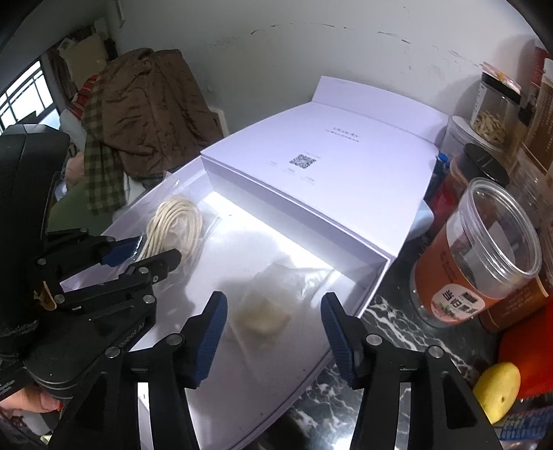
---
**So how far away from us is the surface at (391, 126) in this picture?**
266mm.

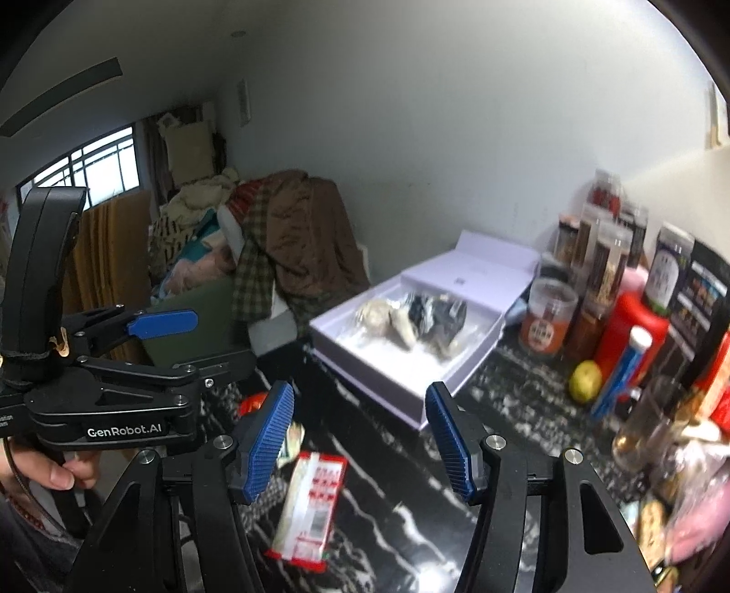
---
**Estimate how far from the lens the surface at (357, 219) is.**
1060mm.

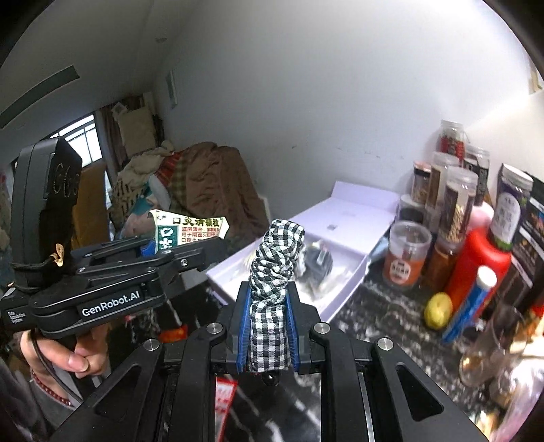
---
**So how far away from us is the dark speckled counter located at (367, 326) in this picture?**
297mm.

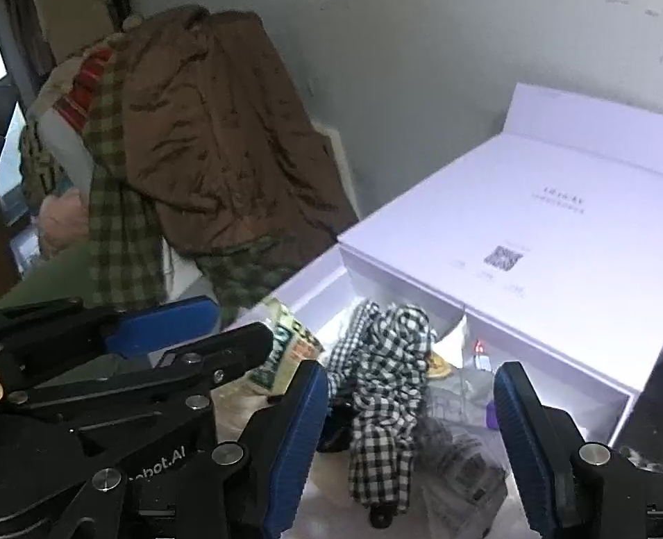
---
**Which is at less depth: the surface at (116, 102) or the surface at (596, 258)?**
The surface at (596, 258).

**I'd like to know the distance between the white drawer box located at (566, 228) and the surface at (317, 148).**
614mm.

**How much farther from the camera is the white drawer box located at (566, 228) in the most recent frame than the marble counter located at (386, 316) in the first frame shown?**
94mm.

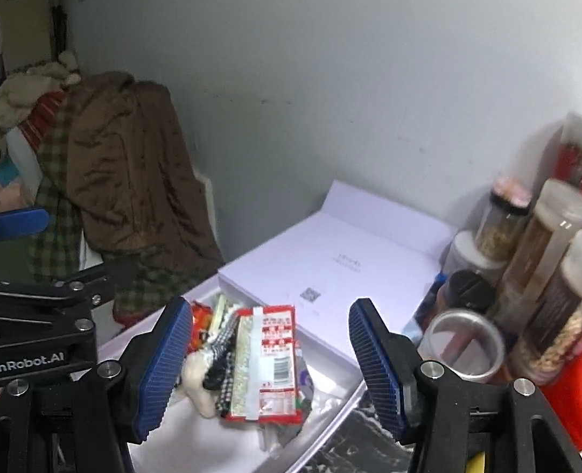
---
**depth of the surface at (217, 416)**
307mm.

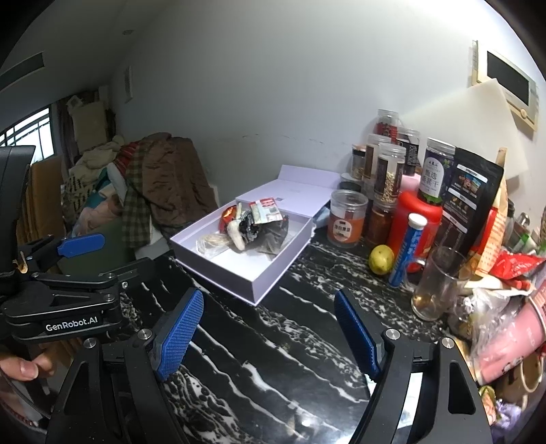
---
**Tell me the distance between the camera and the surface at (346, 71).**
445mm.

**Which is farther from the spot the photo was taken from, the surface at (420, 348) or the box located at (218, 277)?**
The box located at (218, 277).

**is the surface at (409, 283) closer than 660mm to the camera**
Yes.

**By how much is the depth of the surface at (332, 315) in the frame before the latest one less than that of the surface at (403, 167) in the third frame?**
90mm.

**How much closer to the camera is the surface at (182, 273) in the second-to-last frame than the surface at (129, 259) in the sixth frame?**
143mm.

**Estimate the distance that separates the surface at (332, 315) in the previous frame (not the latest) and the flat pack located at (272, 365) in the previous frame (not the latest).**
111mm.

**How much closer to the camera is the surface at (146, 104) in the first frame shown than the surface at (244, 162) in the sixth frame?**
363mm.

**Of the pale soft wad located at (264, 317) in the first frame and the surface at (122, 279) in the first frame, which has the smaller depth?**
The surface at (122, 279) in the first frame.

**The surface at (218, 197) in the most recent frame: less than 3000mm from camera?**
Yes.

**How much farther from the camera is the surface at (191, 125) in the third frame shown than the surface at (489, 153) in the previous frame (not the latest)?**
1130mm.

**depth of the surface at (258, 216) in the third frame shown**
1023mm.

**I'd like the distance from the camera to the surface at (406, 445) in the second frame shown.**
305mm.

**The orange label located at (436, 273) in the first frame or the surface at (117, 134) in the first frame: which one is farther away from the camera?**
The surface at (117, 134) in the first frame.

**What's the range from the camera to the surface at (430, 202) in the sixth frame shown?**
304mm.

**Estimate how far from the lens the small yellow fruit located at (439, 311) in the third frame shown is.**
233mm.

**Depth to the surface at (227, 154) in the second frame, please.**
2319mm.

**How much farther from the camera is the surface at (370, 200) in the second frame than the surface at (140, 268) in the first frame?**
835mm.

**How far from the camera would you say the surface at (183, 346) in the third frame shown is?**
65mm.

